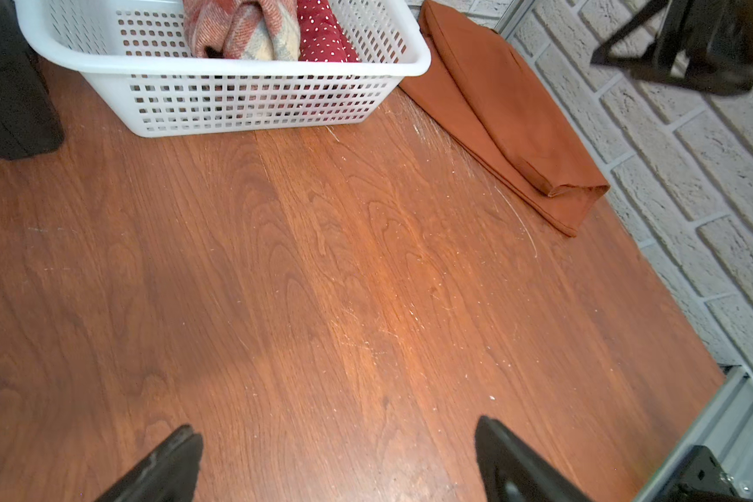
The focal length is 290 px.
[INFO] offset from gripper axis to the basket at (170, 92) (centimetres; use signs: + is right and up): -14.2, 9.9
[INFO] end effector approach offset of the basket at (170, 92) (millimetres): 214
